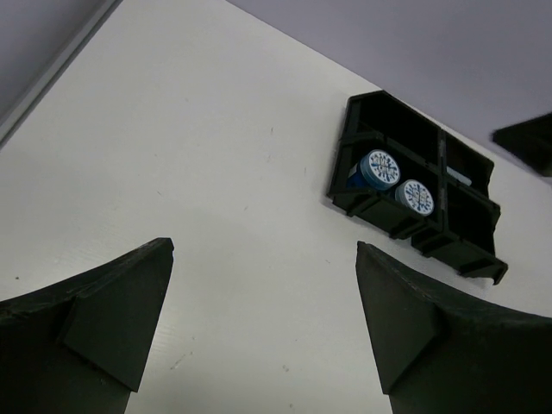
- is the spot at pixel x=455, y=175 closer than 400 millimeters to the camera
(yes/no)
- no
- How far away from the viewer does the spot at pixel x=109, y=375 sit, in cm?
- The depth is 9.5 centimeters.
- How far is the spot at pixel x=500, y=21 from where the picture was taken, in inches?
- Close to 23.5 inches.
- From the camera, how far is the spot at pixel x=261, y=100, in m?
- I'd say 0.581 meters.
